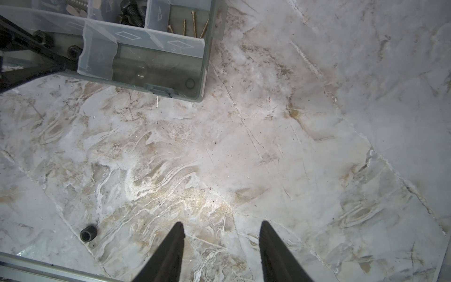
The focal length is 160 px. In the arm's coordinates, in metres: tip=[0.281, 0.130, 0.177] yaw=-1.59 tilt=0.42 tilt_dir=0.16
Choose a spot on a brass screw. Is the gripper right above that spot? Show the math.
Brass screw: at (193, 13)
Where the gripper would land: (228, 168)
Error right in the image ≈ -0.051 m
Error up in the image ≈ 0.218 m
Image right, in the arm's axes = (cos(yaw), sin(yaw)) = (cos(-1.59), sin(-1.59)) = (-0.019, -1.000)
Image up, in the arm's axes = (-sin(yaw), cos(yaw)) = (1.000, -0.019)
Move = error right · image right + error up · image up = -0.051 · (-0.019, -1.000) + 0.218 · (1.000, -0.019) = (0.219, 0.047) m
New position = tip + move = (0.281, 0.130) + (0.219, 0.047) = (0.500, 0.177) m
Distance to move = √(0.219² + 0.047²) = 0.224 m
Lined up (within 0.02 m)? 0.224 ≥ 0.02, so no
